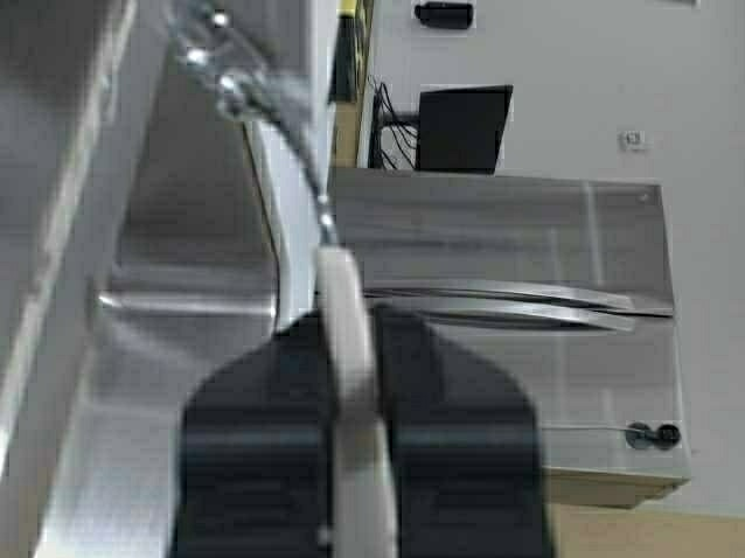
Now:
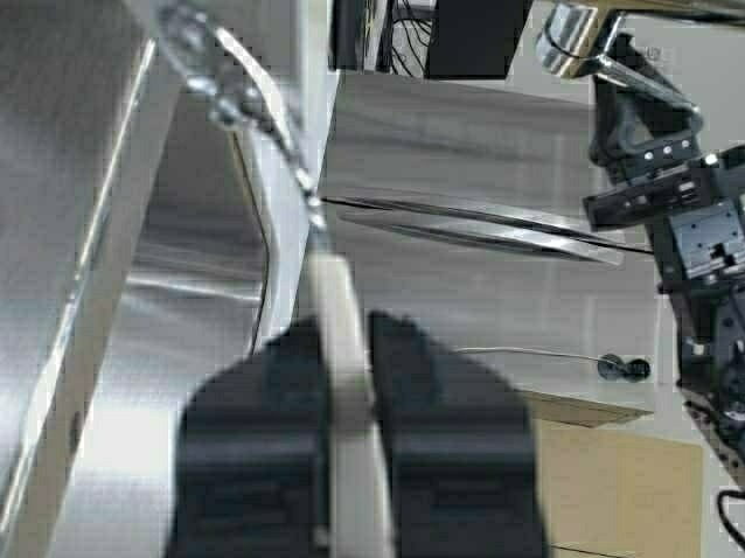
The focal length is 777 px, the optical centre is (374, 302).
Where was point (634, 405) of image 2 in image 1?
[669, 473]
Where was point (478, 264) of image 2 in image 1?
[488, 344]
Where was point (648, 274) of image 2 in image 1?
[665, 339]
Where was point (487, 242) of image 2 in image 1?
[496, 321]
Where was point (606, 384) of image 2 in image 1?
[635, 454]
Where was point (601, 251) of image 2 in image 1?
[611, 319]
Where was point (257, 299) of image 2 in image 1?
[268, 318]
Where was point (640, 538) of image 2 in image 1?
out of view
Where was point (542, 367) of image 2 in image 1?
[566, 442]
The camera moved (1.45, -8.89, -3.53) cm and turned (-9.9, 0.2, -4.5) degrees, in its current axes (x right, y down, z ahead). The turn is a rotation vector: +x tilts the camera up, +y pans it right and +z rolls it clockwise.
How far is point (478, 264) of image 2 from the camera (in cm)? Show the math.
Match in image 1: (488, 344)
Lens distortion: small
Without the rotation = (488, 344) rotated by (9.9, -0.2, 4.5) degrees = (487, 218)
Parallax in y = 218 − 264 = -46 px
Pixels from centre = 218 − 302 = -84 px
Depth = (focal length × move down − pixels from centre × move ahead) / parallax = (777 × (-8.89) − (-84) × (-3.53)) / (-46) = (-6907.53 − 296.52) / (-46) = -7204.05 / (-46) = 156.6 cm
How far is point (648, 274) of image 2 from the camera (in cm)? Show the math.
Match in image 1: (665, 339)
Lens distortion: small
Without the rotation = (665, 339) rotated by (9.9, -0.2, 4.5) degrees = (665, 227)
Parallax in y = 227 − 274 = -47 px
Pixels from centre = 227 − 302 = -75 px
Depth = (focal length × move down − pixels from centre × move ahead) / parallax = (777 × (-8.89) − (-75) × (-3.53)) / (-47) = (-6907.53 − 264.75) / (-47) = -7172.28 / (-47) = 152.6 cm
